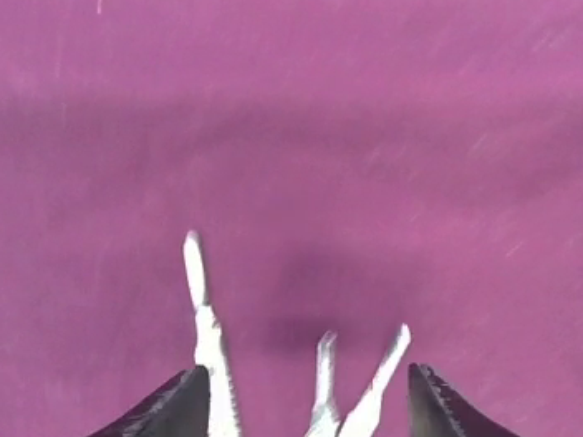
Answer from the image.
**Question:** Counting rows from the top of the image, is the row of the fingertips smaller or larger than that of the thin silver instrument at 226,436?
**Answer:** Smaller

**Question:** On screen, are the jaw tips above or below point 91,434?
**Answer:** Above

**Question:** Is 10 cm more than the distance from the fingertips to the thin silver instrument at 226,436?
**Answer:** Yes

